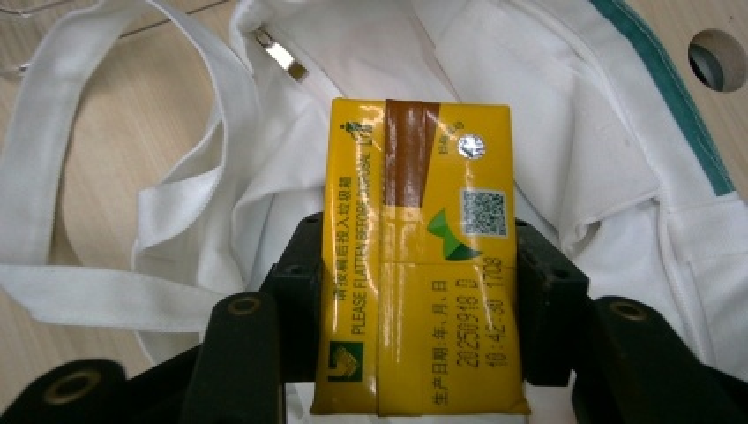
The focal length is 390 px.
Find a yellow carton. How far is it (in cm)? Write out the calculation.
Pixel: (418, 343)
Opposite edges: (324, 255), (516, 261)
Span in the image = √((516 − 324)² + (261 − 255)²) = 192 px
Actual span ≈ 4.0 cm
Depth = focal length × actual span / span in the image = 390 × 4.0 / 192 = 8.1 cm
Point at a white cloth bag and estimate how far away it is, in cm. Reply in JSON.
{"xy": [616, 196], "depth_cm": 17.9}
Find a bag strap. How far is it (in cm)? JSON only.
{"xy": [69, 295], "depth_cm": 15.6}
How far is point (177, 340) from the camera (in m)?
0.20
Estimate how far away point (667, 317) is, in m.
0.18
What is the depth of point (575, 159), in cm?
19.1
